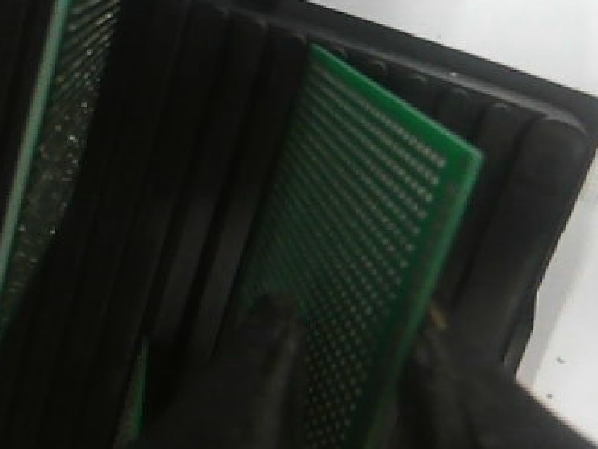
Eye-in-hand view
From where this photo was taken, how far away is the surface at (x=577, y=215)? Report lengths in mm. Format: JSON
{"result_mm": 190}
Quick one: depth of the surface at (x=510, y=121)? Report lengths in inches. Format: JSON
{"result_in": 6.2}
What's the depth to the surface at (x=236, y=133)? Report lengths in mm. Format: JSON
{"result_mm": 173}
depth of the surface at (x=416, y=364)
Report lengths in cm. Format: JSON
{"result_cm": 9.8}
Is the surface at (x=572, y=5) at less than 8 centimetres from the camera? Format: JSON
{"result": false}
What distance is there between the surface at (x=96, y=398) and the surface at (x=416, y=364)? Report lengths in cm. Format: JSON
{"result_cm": 12.0}
